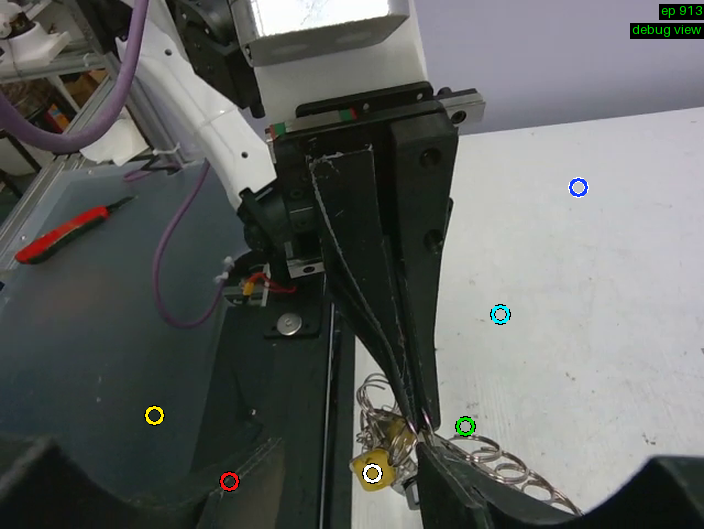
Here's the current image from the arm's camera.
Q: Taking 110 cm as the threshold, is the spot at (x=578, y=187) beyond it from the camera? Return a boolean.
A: false
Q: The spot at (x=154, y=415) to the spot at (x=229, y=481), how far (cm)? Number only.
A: 44.0
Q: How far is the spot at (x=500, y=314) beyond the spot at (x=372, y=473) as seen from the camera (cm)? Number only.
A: 24.9
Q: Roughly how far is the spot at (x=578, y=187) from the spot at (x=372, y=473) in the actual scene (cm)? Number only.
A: 45.8
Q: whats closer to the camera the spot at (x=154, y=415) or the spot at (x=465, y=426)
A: spot at (x=465, y=426)
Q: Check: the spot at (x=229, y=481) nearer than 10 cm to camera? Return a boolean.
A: true
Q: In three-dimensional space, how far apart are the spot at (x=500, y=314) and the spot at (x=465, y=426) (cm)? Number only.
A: 12.1
